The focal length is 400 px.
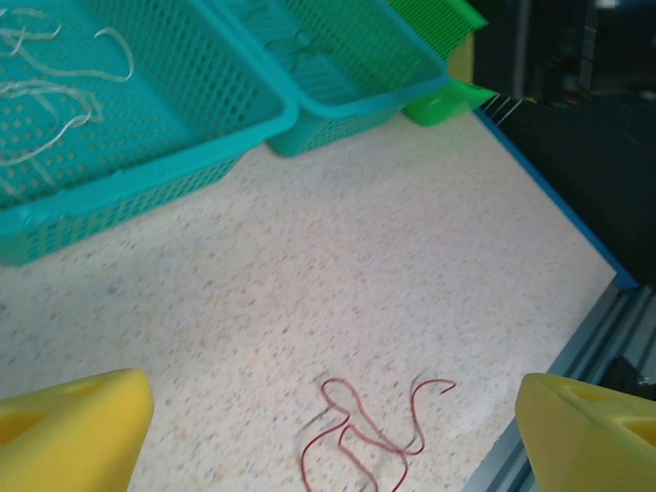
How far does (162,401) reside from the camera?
271mm

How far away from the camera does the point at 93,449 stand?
73mm

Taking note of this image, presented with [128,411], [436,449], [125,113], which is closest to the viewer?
[128,411]

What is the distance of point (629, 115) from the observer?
0.59 meters

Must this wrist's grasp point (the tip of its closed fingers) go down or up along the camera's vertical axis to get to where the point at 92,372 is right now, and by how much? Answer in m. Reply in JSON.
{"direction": "down", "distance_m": 0.050}

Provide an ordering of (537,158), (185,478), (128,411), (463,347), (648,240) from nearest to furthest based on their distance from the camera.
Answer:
(128,411) < (185,478) < (463,347) < (648,240) < (537,158)

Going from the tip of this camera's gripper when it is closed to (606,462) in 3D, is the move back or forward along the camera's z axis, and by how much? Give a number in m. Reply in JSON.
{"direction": "back", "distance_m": 0.028}

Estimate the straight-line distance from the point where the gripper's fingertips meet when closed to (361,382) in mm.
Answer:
262

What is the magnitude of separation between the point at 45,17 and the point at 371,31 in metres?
0.37

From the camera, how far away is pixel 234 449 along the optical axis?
273 mm

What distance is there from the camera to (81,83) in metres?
0.38

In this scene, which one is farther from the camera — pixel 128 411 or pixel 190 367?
pixel 190 367

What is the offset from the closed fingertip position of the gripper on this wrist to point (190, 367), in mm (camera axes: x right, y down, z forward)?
(-102, 55, 196)

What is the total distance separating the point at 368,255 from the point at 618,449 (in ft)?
1.18

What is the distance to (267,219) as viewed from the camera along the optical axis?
0.39 m

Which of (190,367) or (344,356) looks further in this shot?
(344,356)

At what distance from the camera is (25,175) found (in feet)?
1.00

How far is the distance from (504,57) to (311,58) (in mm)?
357

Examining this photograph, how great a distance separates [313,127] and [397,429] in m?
0.28

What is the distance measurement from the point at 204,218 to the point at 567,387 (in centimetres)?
32.7

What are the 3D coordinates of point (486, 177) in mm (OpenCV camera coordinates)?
(242, -103, 608)

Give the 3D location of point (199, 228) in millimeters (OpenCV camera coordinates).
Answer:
(-114, -15, 353)

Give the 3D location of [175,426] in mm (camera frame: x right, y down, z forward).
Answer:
(-102, 122, 266)

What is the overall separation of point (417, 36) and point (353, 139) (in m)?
0.15

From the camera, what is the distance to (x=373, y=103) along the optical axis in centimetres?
38.4

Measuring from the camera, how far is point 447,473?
1.078ft

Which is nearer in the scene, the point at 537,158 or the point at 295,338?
the point at 295,338
